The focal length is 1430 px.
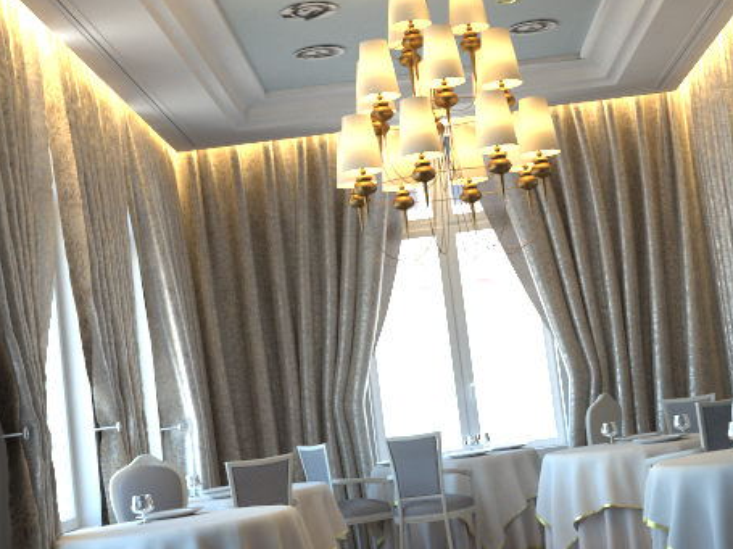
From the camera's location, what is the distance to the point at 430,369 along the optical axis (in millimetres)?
20637

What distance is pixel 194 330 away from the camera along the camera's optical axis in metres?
13.4

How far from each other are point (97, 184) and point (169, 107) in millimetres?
1787

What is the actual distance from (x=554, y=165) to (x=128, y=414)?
5515 millimetres

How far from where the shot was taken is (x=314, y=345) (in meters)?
13.9

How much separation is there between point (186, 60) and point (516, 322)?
10775 mm

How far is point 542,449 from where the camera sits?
13.9 metres

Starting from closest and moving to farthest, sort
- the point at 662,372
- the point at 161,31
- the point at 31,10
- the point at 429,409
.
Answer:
the point at 31,10 → the point at 161,31 → the point at 662,372 → the point at 429,409

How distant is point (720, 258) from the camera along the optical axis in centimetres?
1322

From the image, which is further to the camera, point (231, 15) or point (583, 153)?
point (583, 153)

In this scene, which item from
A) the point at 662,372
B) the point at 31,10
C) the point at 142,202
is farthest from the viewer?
the point at 662,372

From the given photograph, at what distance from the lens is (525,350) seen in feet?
67.6

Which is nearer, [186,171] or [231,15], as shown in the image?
[231,15]

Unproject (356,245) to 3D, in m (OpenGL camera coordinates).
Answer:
(-0.09, 0.28, -13.90)

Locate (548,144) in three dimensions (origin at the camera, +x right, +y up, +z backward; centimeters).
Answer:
(112, 80, -874)

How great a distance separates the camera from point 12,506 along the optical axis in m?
7.92

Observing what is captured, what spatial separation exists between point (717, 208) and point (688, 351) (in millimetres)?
1465

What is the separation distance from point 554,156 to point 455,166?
477 centimetres

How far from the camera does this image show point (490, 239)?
68.1ft

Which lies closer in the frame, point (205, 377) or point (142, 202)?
point (142, 202)

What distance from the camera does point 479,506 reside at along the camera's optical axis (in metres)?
12.0

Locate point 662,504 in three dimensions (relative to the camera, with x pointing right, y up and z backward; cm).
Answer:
(160, -124, -771)

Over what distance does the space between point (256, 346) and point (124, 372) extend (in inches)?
134
